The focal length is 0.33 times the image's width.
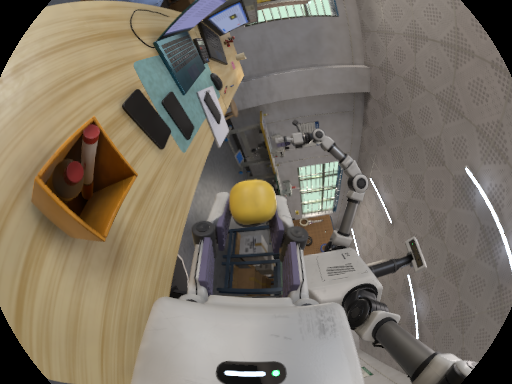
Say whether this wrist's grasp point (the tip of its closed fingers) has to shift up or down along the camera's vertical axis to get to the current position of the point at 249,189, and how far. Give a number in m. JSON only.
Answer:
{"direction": "up", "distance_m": 0.021}

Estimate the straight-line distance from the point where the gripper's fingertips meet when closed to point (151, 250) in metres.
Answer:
0.267

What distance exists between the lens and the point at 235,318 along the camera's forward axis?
0.140ft

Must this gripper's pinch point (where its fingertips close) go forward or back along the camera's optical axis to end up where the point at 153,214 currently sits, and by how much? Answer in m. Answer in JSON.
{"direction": "forward", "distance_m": 0.171}

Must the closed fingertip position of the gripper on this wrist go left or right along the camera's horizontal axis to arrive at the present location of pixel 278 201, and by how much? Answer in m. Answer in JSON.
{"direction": "right", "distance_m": 0.022}

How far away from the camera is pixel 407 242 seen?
49.6 cm

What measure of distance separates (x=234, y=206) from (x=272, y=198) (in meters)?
0.025

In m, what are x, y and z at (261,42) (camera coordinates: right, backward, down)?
(0.090, -2.008, -2.451)

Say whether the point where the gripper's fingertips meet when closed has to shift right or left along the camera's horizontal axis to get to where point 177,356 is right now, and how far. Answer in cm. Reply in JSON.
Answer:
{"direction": "left", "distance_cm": 1.8}

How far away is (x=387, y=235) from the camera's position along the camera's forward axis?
2621mm

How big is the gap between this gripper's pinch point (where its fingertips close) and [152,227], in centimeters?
26.7

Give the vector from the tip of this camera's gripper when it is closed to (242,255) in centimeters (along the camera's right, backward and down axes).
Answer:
(-17.2, -196.3, 81.0)

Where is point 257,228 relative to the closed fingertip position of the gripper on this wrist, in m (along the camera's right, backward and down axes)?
(0.025, -2.103, 0.472)

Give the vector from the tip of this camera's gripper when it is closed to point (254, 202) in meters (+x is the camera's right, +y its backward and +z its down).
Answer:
(0.004, 0.030, -0.013)

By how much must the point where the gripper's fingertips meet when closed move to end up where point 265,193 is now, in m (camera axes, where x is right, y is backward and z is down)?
(0.011, 0.027, -0.018)

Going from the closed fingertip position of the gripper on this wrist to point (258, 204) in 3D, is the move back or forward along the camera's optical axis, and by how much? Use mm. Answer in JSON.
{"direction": "back", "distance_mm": 30}

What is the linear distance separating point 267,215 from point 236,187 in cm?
2.7

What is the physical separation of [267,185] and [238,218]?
29mm

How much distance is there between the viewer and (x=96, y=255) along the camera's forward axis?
0.522 ft

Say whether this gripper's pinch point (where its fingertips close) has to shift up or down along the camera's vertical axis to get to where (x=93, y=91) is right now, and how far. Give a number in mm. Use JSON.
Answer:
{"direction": "up", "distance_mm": 194}
